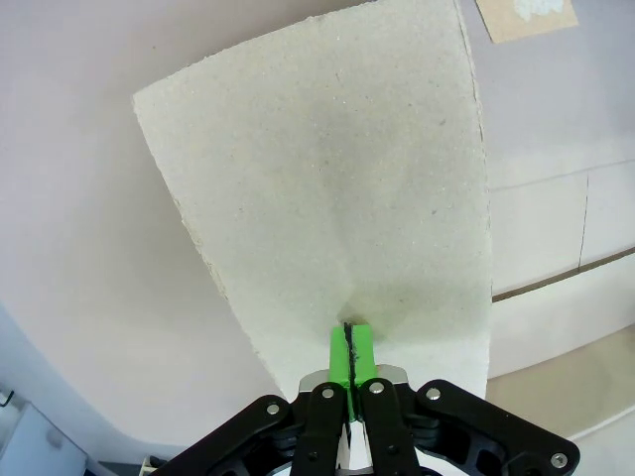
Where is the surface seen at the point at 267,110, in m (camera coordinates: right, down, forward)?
(-0.015, -0.041, 0.105)

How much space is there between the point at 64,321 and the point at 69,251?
0.352ft

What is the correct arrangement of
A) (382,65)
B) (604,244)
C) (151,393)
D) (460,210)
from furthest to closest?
1. (151,393)
2. (604,244)
3. (460,210)
4. (382,65)

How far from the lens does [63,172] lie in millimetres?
220

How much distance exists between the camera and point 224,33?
17.3 centimetres

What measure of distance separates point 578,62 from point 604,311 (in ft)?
0.812

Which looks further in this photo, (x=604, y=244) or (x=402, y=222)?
(x=604, y=244)

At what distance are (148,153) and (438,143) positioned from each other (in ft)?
0.607

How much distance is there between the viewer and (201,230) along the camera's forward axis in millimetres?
131

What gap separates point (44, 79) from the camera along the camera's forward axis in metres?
0.182

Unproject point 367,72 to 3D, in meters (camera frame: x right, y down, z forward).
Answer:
(0.015, -0.049, 0.096)

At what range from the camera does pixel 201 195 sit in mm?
124

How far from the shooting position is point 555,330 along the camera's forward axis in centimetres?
28.5

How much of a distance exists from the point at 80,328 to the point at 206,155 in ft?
1.025

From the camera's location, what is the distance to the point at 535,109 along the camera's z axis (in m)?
0.185

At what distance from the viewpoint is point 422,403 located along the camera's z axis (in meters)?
0.095

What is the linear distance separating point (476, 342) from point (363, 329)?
0.183 feet

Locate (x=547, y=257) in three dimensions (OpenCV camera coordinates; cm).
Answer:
(18.4, 1.2, 24.4)

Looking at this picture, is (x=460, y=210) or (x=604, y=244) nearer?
(x=460, y=210)

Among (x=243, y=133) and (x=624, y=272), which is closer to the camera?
(x=243, y=133)

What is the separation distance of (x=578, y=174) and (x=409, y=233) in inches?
7.16

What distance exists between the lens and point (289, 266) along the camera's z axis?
13.6 centimetres

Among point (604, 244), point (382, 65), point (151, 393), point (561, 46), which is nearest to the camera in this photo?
point (382, 65)
